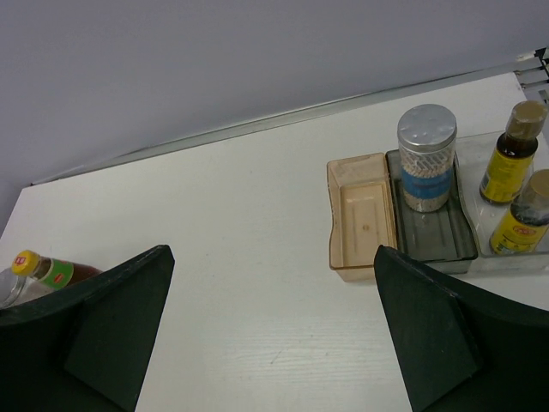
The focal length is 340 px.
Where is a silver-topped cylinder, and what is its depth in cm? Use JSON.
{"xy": [427, 128], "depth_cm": 34.7}
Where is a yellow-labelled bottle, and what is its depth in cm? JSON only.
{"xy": [502, 182], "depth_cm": 38.4}
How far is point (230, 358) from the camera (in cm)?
46.2
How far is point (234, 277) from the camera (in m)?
0.520
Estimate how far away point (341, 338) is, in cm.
42.3
